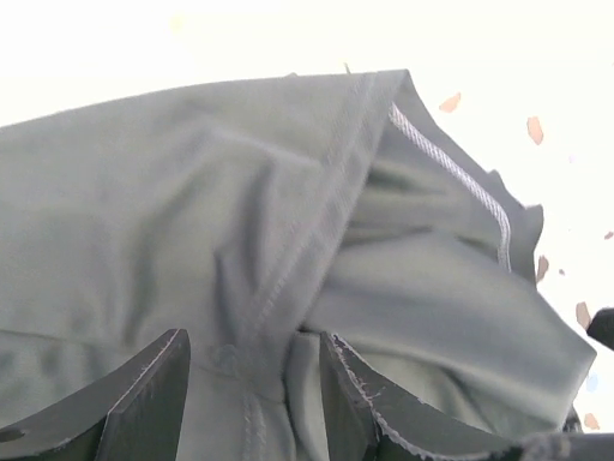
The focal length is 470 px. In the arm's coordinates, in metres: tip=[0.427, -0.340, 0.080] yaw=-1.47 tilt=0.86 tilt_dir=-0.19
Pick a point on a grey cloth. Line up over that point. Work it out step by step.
Grey cloth: at (256, 216)
Going straight down, the gripper lands at: (217, 316)
Offset right in the image: about 0.017 m
Offset up in the image: about 0.043 m
Image right, in the arm's axes = (cos(yaw), sin(yaw)) = (cos(-1.47), sin(-1.47)) = (0.101, -0.995)
Image up, in the arm's axes = (-sin(yaw), cos(yaw)) = (0.995, 0.101)
Move = offset right * image right + offset up * image up = 0.017 * (0.101, -0.995) + 0.043 * (0.995, 0.101) = (0.045, -0.013) m
New position = tip + move = (0.427, -0.340) + (0.045, -0.013) = (0.472, -0.353) m
Length of the move = sqrt(0.045^2 + (-0.013)^2) = 0.047 m
Lined up already (within 0.02 m)? 0.047 >= 0.02, so no
